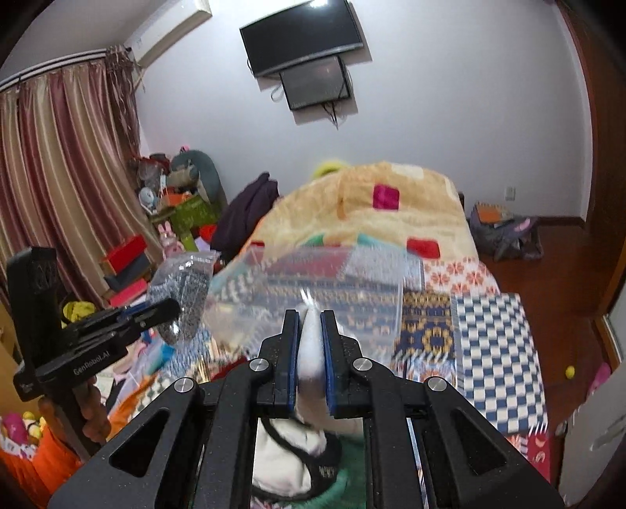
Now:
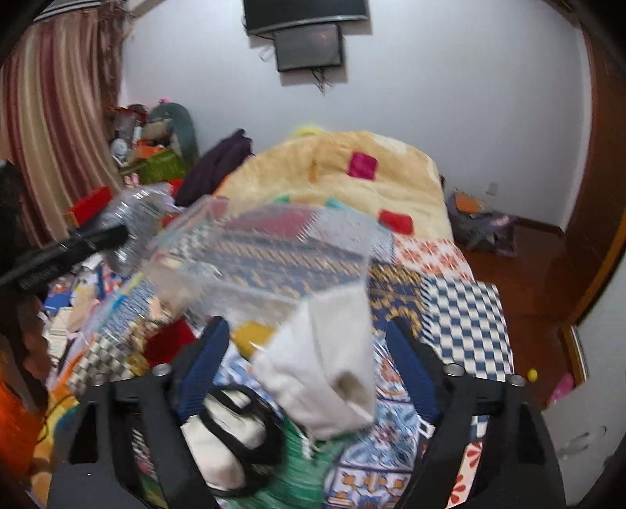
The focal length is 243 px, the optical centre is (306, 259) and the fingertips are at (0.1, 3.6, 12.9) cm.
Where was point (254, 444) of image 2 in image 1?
[318, 452]
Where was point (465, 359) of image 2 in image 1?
[494, 366]
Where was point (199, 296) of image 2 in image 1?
[254, 336]
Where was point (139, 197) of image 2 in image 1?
[183, 267]
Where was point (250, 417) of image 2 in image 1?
[314, 431]
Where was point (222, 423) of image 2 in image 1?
[288, 439]
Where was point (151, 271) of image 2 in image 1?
[205, 317]
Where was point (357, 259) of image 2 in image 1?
[392, 289]
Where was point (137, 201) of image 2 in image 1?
[182, 270]
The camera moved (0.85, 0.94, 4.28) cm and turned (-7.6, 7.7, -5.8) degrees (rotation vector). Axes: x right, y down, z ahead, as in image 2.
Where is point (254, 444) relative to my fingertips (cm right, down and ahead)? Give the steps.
In image 1: (318, 452)
Lens distortion: too large to triangulate
Depth ≈ 12.8 cm
Right of the camera ≈ -3.5 cm
Down from the camera ≈ 12.7 cm
Offset = (right, down, depth) - fingertips = (-3.5, 12.7, 12.8) - (0.1, 3.6, 12.9) = (-3.6, 9.1, -0.1) cm
If I closed now, would that point be between the fingertips? no
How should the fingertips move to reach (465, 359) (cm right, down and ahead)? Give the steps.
In image 1: (494, 366)
Lens distortion: too large to triangulate
Depth ≈ 20.8 cm
Right of the camera ≈ 17.6 cm
Down from the camera ≈ 11.0 cm
Offset = (right, down, depth) - fingertips = (17.6, 11.0, 20.8) - (0.1, 3.6, 12.9) = (17.5, 7.4, 7.9) cm
If I closed now, would that point be between the fingertips? no
